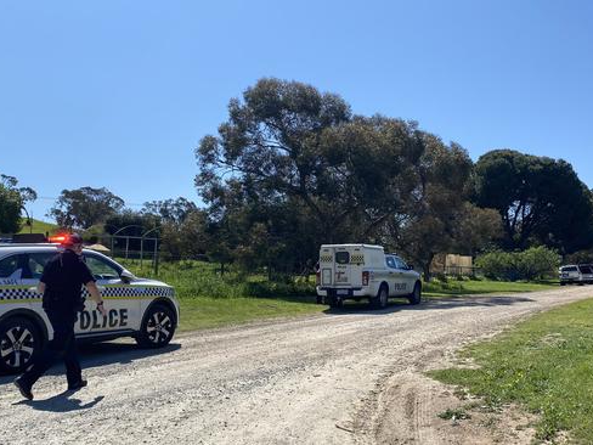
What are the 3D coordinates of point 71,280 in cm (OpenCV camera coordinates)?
(-271, 70, 798)

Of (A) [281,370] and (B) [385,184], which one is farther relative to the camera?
(B) [385,184]

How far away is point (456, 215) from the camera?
122 ft

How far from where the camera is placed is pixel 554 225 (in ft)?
258

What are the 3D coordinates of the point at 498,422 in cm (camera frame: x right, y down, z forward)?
(208, 206, 665)

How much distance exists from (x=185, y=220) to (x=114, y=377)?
77.9 feet

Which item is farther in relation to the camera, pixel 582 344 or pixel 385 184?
pixel 385 184

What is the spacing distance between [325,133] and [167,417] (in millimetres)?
23923

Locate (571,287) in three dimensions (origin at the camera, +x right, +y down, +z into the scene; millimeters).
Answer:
(21360, 5046, 49919)

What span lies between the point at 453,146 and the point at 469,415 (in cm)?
2872

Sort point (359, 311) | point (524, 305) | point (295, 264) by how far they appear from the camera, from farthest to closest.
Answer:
point (295, 264)
point (524, 305)
point (359, 311)

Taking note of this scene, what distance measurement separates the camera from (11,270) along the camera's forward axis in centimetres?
968

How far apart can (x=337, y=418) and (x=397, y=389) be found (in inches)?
71.1

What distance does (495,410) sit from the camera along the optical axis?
714 cm

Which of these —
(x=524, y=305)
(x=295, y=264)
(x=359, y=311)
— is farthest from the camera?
(x=295, y=264)

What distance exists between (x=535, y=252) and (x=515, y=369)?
59.0 m

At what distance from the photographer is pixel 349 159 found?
97.8 ft

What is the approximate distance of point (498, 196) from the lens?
77174 millimetres

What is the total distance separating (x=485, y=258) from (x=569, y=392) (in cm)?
6217

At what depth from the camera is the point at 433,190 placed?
112 ft

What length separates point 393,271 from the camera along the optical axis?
940 inches

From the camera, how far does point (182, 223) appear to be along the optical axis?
107 feet
